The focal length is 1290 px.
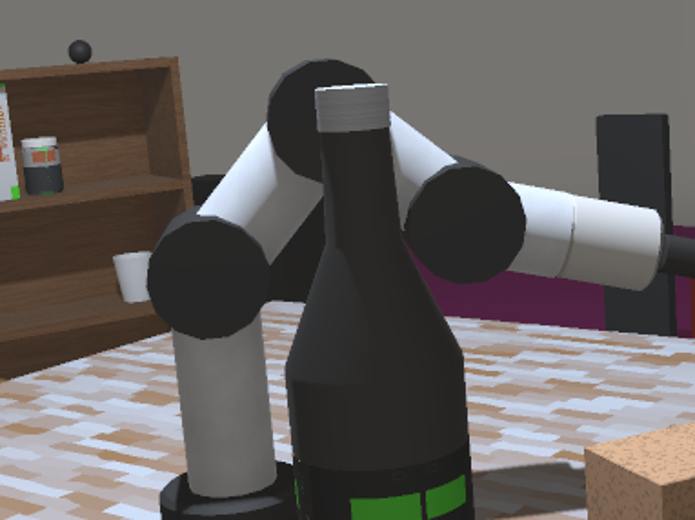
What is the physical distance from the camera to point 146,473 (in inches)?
39.73

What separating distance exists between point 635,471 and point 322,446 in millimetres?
258

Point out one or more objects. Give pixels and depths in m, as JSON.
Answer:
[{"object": "bottle", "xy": [381, 448], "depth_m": 0.513}, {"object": "box", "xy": [686, 510], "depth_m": 0.695}]

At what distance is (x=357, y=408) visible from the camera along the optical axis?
20.12 inches

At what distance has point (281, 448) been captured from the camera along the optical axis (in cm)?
104.1

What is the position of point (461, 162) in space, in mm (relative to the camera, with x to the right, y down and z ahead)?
(74, -63, 831)

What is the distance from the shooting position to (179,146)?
2.391 meters

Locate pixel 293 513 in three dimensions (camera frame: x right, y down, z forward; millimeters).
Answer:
(-35, 165, 839)

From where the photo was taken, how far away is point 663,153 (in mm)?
2538

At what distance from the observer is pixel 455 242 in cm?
80.9

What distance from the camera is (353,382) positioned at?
510mm

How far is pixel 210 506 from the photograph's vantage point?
82.3cm
